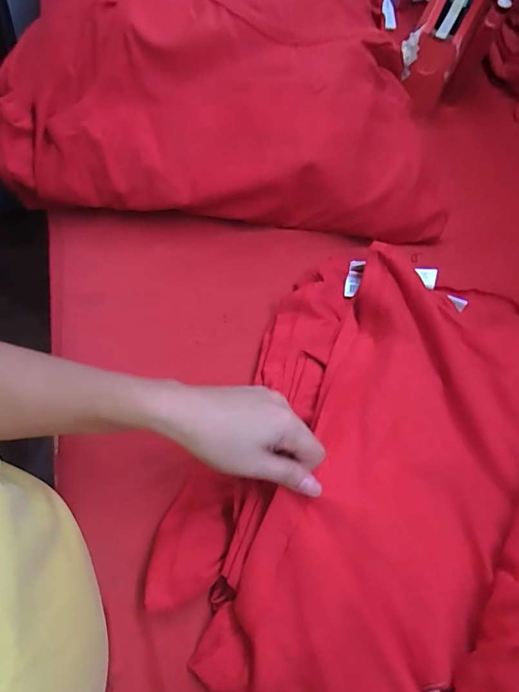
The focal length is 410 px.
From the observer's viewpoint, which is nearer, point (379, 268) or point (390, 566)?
point (390, 566)

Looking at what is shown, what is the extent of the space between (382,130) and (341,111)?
59 mm

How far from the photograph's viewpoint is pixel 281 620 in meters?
0.290

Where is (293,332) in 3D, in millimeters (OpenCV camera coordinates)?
(30, -7, 445)

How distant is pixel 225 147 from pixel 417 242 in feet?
0.846

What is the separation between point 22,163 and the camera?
44.7cm

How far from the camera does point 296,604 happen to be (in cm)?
29.3

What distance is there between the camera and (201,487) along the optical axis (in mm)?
370

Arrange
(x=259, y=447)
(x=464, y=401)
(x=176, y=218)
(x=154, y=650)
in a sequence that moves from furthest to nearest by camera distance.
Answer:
(x=176, y=218), (x=464, y=401), (x=154, y=650), (x=259, y=447)

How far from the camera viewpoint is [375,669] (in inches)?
11.53

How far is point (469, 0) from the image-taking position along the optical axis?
2.160ft

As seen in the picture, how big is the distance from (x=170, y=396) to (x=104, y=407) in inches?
1.98

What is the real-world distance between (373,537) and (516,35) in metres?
0.738

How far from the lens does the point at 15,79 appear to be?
1.488ft

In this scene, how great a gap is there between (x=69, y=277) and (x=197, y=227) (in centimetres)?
16.5

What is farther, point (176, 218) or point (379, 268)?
point (176, 218)

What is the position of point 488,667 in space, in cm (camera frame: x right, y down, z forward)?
(15.4, 22.3, 27.3)

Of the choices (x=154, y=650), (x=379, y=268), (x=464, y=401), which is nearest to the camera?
(x=154, y=650)

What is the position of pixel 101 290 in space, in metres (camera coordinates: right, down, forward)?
(-0.190, -0.059, 0.471)

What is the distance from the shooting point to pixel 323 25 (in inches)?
20.17

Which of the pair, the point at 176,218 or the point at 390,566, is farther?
the point at 176,218

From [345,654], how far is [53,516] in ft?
0.810

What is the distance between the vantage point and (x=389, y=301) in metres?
0.435
